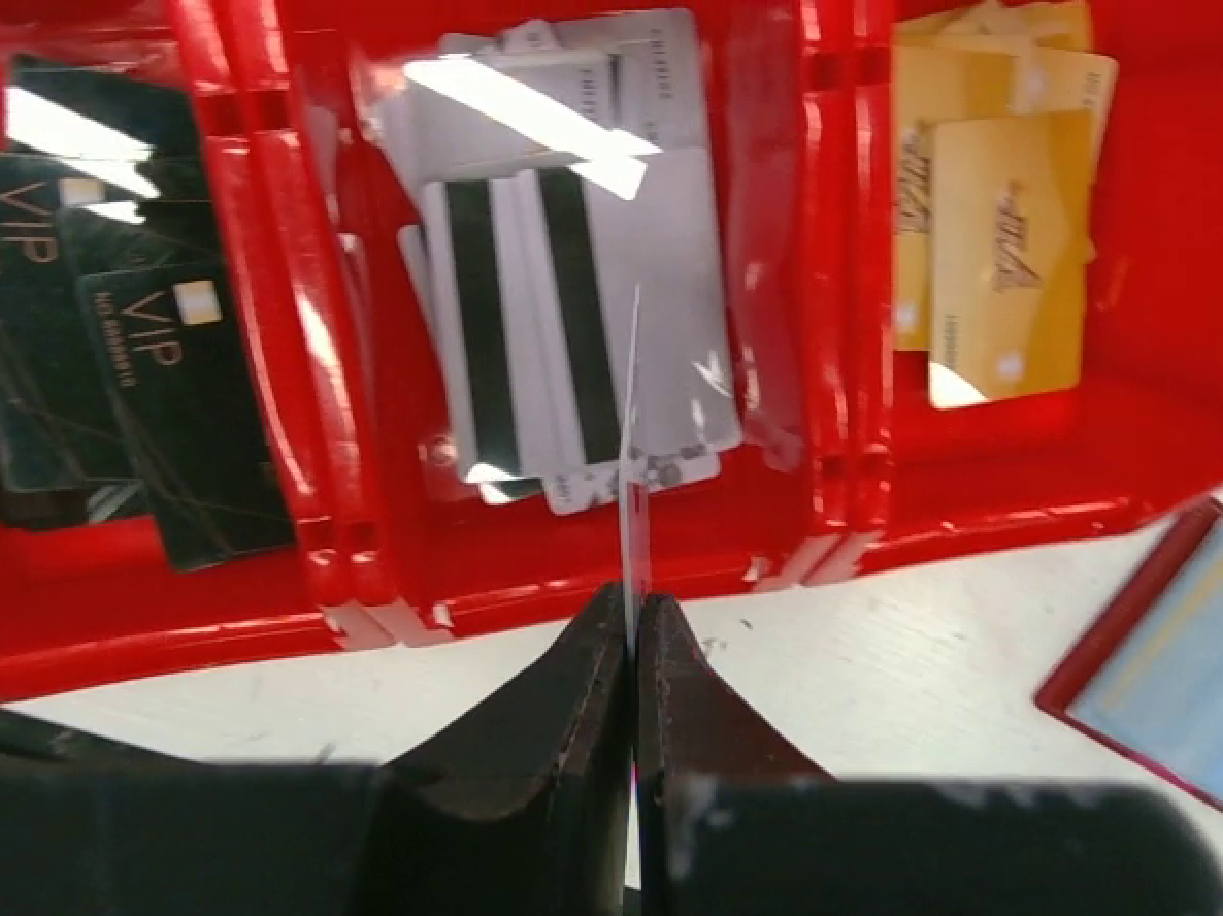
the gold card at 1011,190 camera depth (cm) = 27
